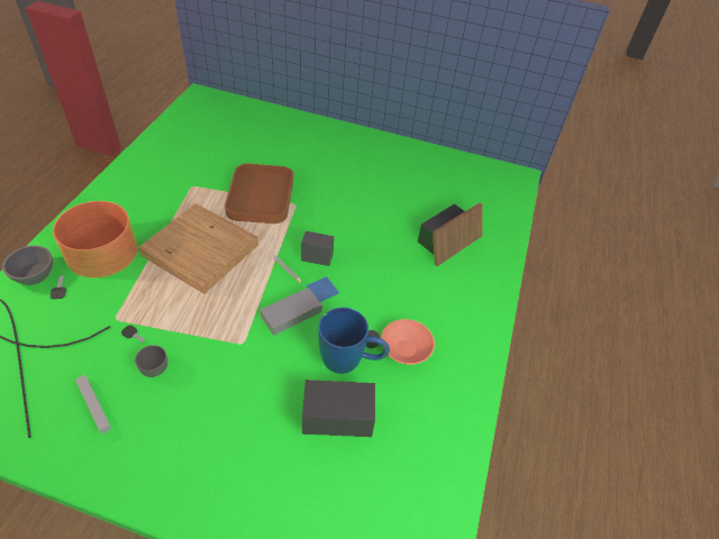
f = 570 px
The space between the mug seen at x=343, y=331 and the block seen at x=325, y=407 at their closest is 4 cm.
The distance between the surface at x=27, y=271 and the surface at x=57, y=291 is 8 cm.
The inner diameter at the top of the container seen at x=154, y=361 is 5 cm.
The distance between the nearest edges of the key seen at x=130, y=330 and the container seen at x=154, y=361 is 3 cm.
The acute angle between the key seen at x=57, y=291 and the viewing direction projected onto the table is 13 degrees.
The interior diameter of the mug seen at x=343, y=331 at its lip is 8 cm.
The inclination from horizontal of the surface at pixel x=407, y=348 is 0 degrees.
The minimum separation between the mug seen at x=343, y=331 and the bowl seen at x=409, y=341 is 1 cm.
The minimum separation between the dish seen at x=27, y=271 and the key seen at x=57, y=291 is 2 cm.
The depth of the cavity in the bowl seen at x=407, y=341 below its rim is 2 cm.
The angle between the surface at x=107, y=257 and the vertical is 0 degrees.
